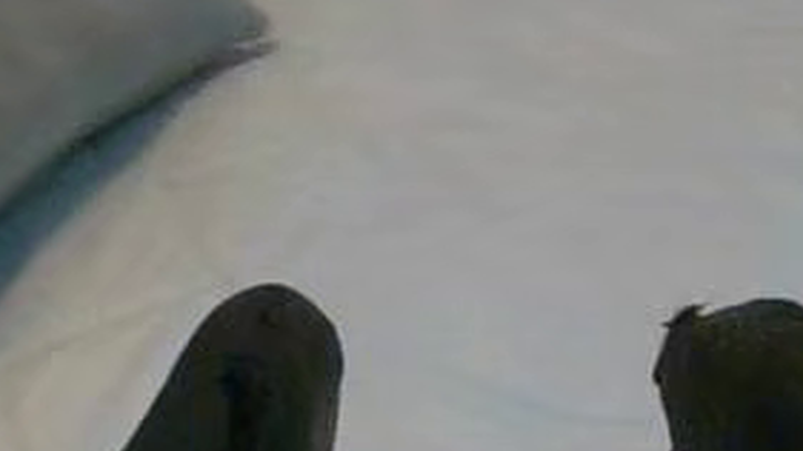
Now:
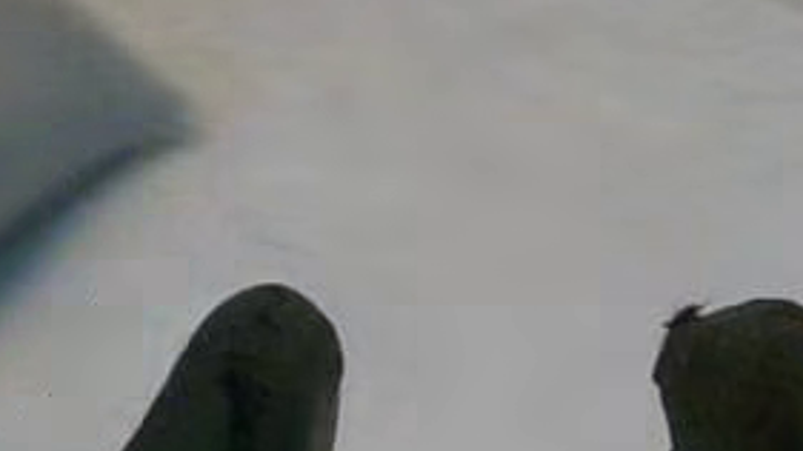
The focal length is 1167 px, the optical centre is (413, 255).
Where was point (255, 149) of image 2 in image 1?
[317, 64]
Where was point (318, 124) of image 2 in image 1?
[370, 45]
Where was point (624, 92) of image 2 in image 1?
[634, 27]
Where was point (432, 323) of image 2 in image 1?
[477, 189]
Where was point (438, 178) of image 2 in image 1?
[476, 87]
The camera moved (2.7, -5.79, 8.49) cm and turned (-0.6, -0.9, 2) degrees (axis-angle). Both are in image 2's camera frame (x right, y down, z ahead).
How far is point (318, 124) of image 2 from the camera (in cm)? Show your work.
Same point in image 1: (370, 45)
Lens distortion: small
With the camera's turn undone = (370, 45) rotated by (0.6, 0.9, -2) degrees = (381, 34)
Shift in y = 34 − 124 = -90 px
Pixels from centre = 34 − 255 = -221 px
Depth = (focal length × move down − pixels from centre × move ahead) / shift = (1167 × (-5.79) − (-221) × 8.49) / (-90) = (-6756.93 − (-1876.29)) / (-90) = -4880.64 / (-90) = 54.2 cm
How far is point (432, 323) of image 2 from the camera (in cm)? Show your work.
Same point in image 1: (477, 189)
Lens distortion: small
With the camera's turn undone = (477, 189) rotated by (0.6, 0.9, -2) degrees = (493, 174)
Shift in y = 174 − 323 = -149 px
Pixels from centre = 174 − 255 = -81 px
Depth = (focal length × move down − pixels from centre × move ahead) / shift = (1167 × (-5.79) − (-81) × 8.49) / (-149) = (-6756.93 − (-687.69)) / (-149) = -6069.24 / (-149) = 40.7 cm
